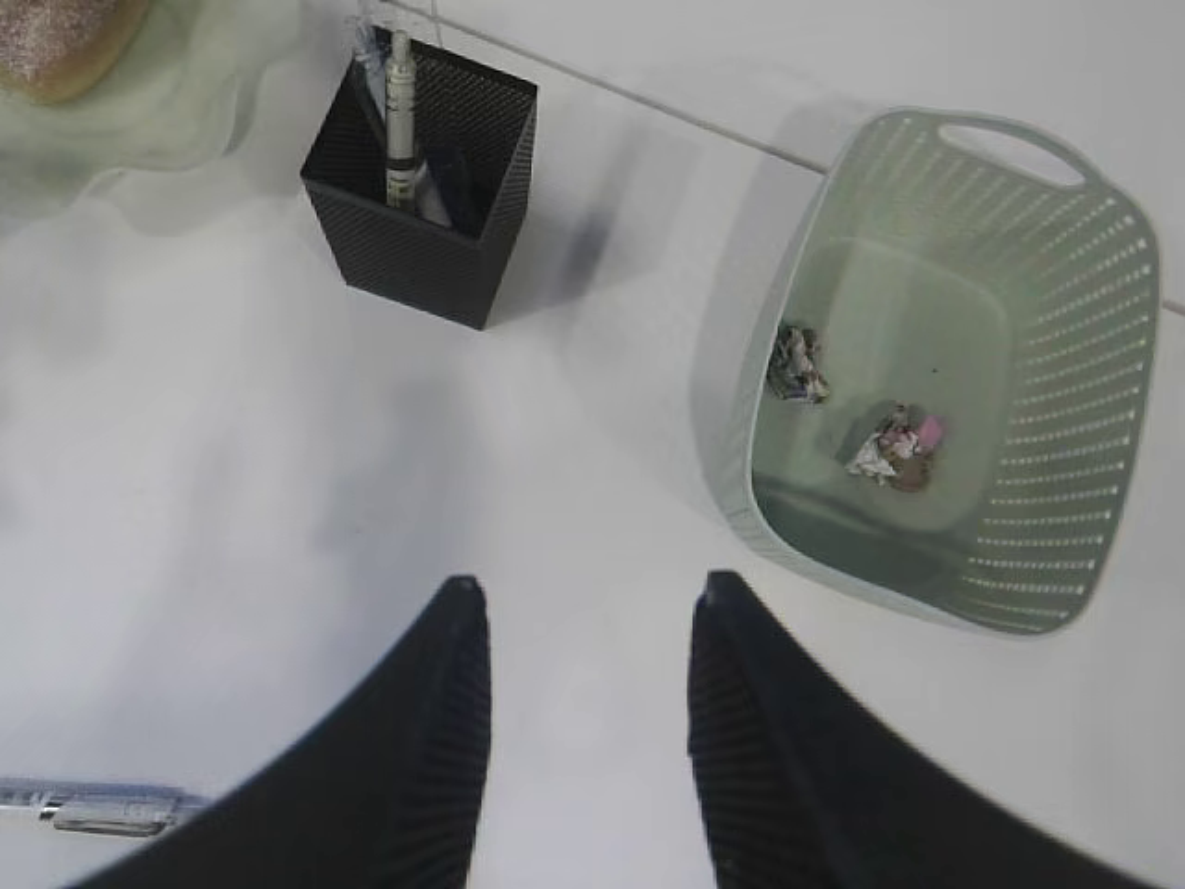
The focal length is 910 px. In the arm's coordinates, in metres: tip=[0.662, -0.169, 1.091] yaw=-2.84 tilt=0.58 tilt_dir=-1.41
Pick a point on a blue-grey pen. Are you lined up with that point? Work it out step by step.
Blue-grey pen: pixel (113, 810)
Going straight down, the gripper lands at: (513, 558)
Gap right in the picture ≈ -0.163 m
Gap up in the picture ≈ -0.099 m
Picture right, in the arm's axes = (cos(yaw), sin(yaw)) = (cos(-2.84), sin(-2.84)) = (-0.955, -0.297)
Picture up, in the arm's axes = (-sin(yaw), cos(yaw)) = (0.297, -0.955)
Move = gap right × picture right + gap up × picture up = -0.163 × (-0.955, -0.297) + (-0.099) × (0.297, -0.955) = (0.126, 0.143) m
Goal = tip + move = (0.662, -0.169) + (0.126, 0.143) = (0.788, -0.026) m
Length of the move = √(0.126² + 0.143²) = 0.191 m
Lined up (within 0.02 m)? 0.191 ≥ 0.02, so no
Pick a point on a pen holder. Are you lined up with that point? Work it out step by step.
Pen holder: pixel (474, 110)
Going straight down, the gripper lands at: (513, 558)
Gap right in the picture ≈ -0.020 m
Gap up in the picture ≈ 0.189 m
Picture right, in the arm's axes = (cos(yaw), sin(yaw)) = (cos(-2.84), sin(-2.84)) = (-0.955, -0.297)
Picture up, in the arm's axes = (-sin(yaw), cos(yaw)) = (0.297, -0.955)
Move = gap right × picture right + gap up × picture up = -0.020 × (-0.955, -0.297) + 0.189 × (0.297, -0.955) = (0.075, -0.175) m
Goal = tip + move = (0.662, -0.169) + (0.075, -0.175) = (0.737, -0.344) m
Length of the move = √(0.075² + (-0.175)²) = 0.190 m
Lined up (within 0.02 m)? 0.190 ≥ 0.02, so no
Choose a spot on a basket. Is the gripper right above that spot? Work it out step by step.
Basket: pixel (982, 291)
Going straight down, the gripper lands at: (513, 558)
Gap right in the picture ≈ 0.242 m
Gap up in the picture ≈ 0.135 m
Picture right, in the arm's axes = (cos(yaw), sin(yaw)) = (cos(-2.84), sin(-2.84)) = (-0.955, -0.297)
Picture up, in the arm's axes = (-sin(yaw), cos(yaw)) = (0.297, -0.955)
Move = gap right × picture right + gap up × picture up = 0.242 × (-0.955, -0.297) + 0.135 × (0.297, -0.955) = (-0.191, -0.201) m
Goal = tip + move = (0.662, -0.169) + (-0.191, -0.201) = (0.471, -0.370) m
Length of the move = √((-0.191)² + (-0.201)²) = 0.277 m
Lined up (within 0.02 m)? 0.277 ≥ 0.02, so no
